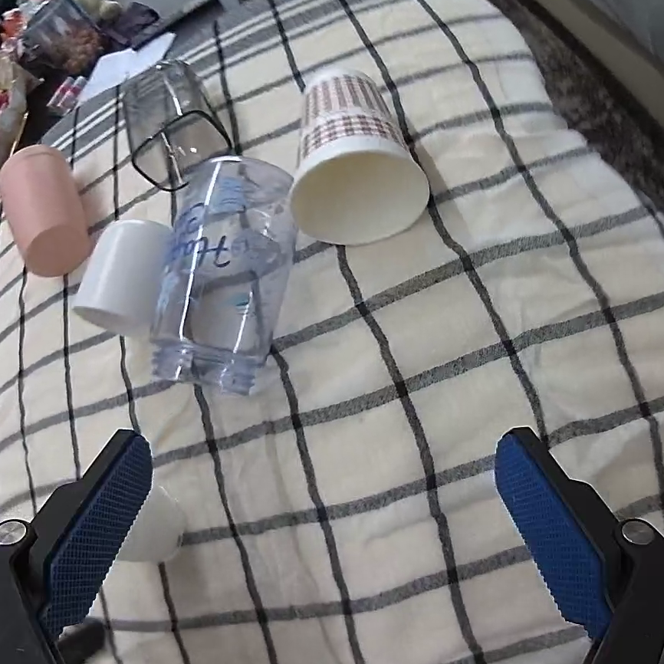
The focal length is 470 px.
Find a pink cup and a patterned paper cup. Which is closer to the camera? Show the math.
Pink cup: pixel (37, 185), depth: about 32.5 cm
Patterned paper cup: pixel (360, 188), depth: about 23.3 cm
Depths: 23.3 < 32.5
Answer: patterned paper cup
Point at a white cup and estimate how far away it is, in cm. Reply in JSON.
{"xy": [152, 541], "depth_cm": 23.0}
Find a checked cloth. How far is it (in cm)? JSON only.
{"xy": [352, 572], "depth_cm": 21.1}
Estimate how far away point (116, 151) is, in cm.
39.1
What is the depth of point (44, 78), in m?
0.711
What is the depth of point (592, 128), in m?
0.745
